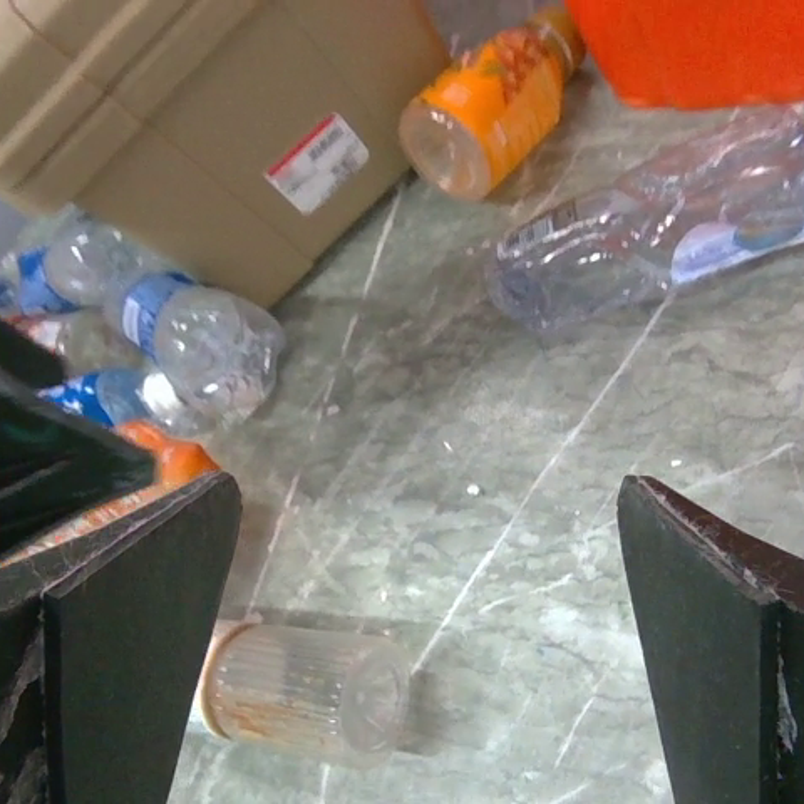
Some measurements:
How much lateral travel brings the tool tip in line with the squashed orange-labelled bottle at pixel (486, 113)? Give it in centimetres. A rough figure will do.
2cm to the right.
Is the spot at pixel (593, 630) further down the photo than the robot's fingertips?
Yes.
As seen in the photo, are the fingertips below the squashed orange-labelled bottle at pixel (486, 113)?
Yes.
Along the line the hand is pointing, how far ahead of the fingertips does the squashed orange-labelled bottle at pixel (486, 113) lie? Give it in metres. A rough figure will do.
Something like 0.27m.
